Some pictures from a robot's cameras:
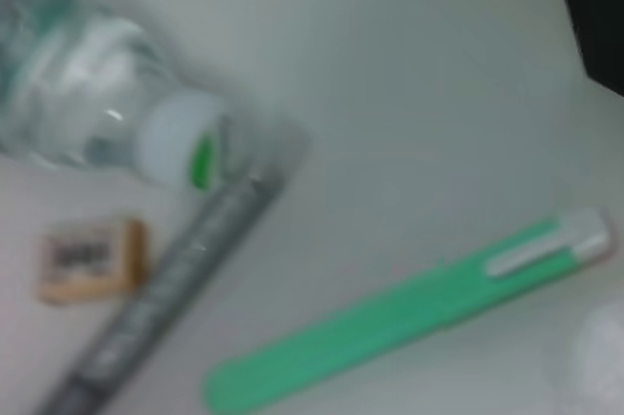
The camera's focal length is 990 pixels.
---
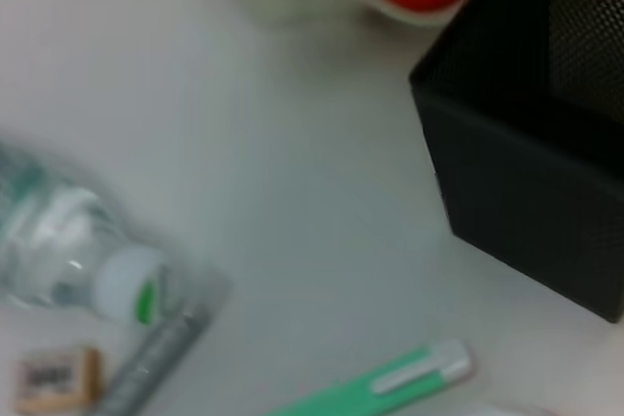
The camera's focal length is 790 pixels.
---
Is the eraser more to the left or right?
left
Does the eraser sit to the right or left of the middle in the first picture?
left
